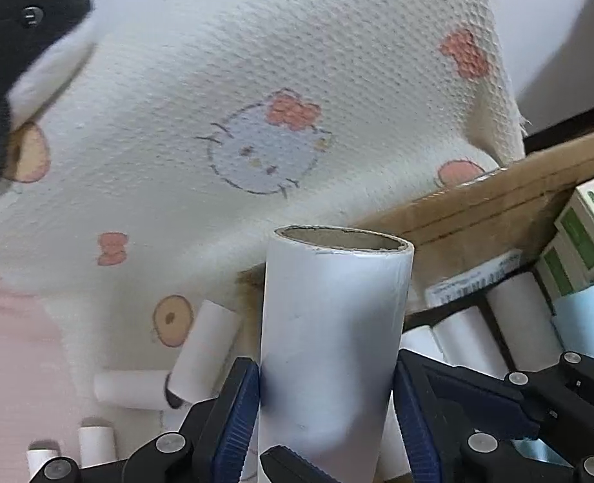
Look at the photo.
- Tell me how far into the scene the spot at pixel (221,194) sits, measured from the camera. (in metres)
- Around 0.370 m.
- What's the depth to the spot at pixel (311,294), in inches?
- The camera is 3.9 in from the spot at pixel (311,294).
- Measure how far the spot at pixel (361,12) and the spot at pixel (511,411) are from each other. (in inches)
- It comes to 10.4 in.
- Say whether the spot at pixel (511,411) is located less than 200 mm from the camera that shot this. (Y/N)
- Y.
